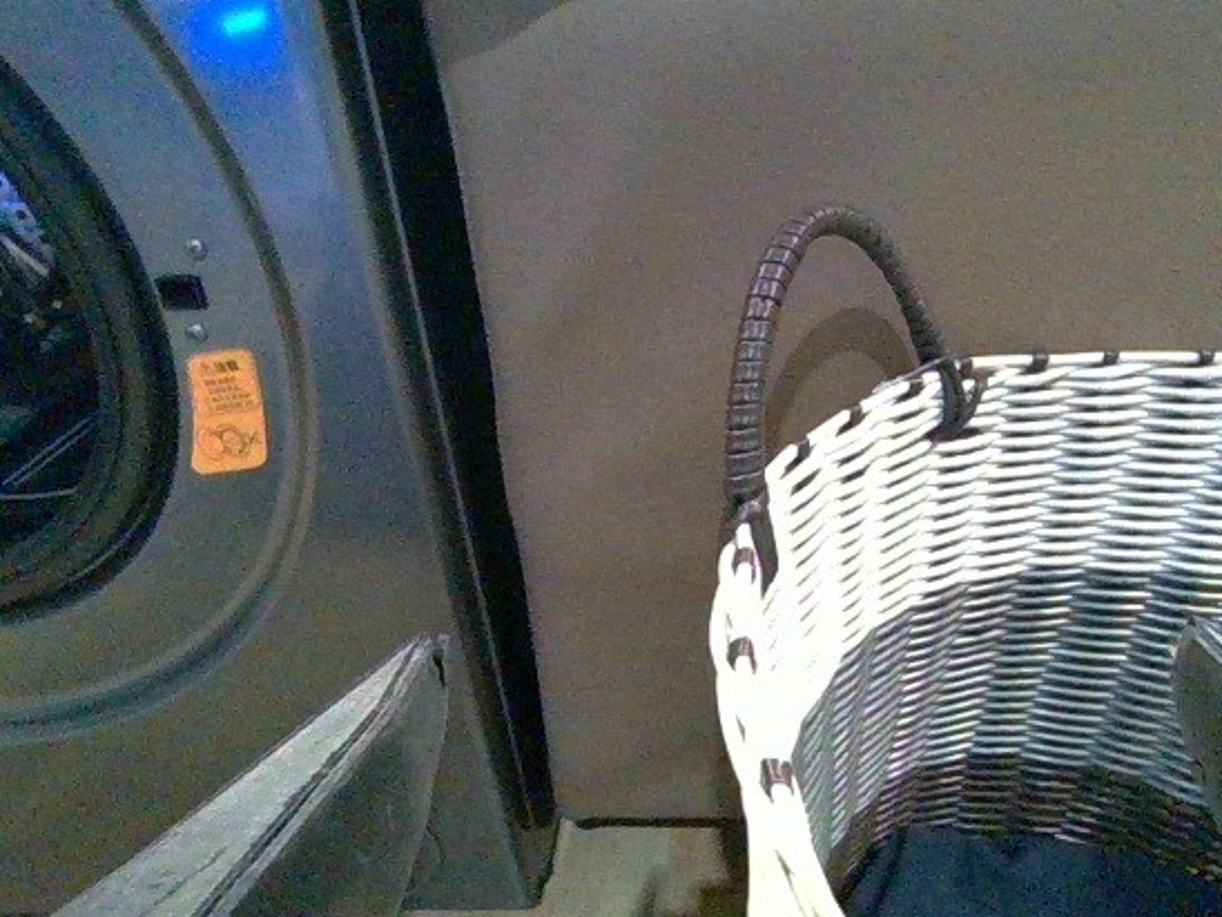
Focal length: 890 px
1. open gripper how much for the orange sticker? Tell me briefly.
Edge to edge, the orange sticker spans 3.4 centimetres.
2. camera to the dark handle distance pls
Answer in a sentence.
The distance from the camera to the dark handle is 28.2 centimetres.
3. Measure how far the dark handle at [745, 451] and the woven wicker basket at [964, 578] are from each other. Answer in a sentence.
The 3D distance between the dark handle at [745, 451] and the woven wicker basket at [964, 578] comes to 21.1 centimetres.
